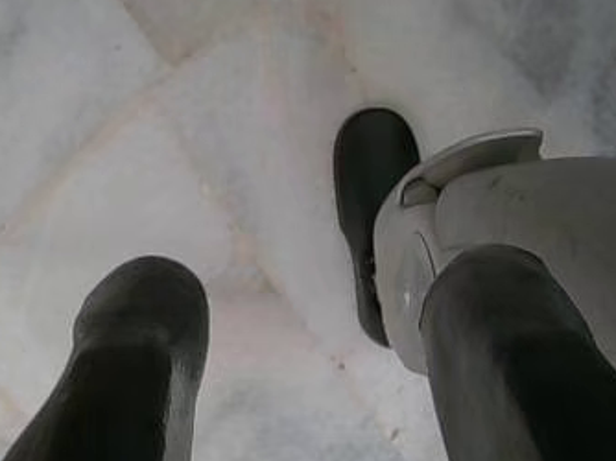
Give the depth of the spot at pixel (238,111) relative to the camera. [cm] It's 58.1 centimeters away.
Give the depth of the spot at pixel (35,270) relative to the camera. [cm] It's 59.0 centimeters away.
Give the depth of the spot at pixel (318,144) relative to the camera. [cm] It's 58.6 centimeters away.
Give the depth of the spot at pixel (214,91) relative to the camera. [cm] It's 57.8 centimeters away.
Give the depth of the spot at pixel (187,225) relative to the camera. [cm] It's 59.0 centimeters away.
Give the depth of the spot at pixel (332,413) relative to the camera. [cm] It's 61.2 centimeters away.
